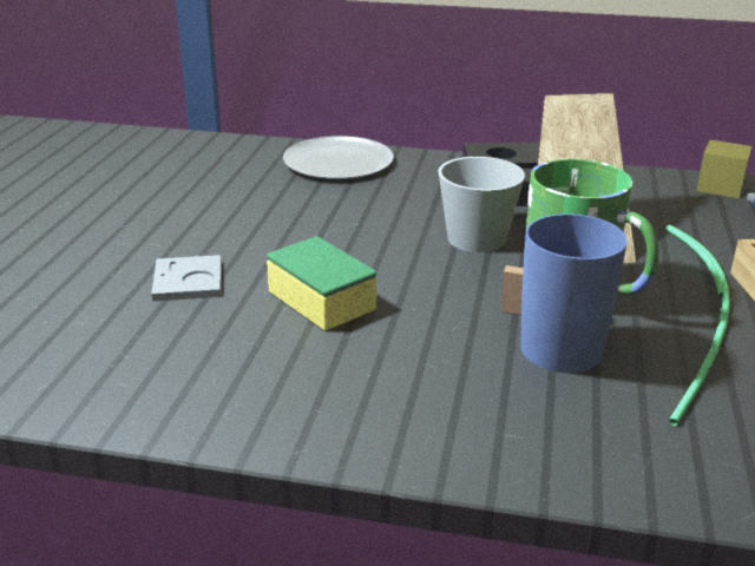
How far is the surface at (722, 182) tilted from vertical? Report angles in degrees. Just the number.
0
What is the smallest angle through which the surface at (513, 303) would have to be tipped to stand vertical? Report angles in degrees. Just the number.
0
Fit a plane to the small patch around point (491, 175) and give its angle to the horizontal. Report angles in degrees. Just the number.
80
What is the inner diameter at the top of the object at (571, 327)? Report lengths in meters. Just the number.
0.076
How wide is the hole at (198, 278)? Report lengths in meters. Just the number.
0.030
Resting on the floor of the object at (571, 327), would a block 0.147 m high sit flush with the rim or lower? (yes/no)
No.
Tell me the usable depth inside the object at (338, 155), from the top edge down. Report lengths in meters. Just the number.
0.008
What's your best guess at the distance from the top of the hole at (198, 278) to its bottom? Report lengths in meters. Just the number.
0.003
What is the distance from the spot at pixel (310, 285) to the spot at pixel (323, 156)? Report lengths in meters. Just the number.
0.393
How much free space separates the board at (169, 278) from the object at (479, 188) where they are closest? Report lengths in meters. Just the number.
0.232
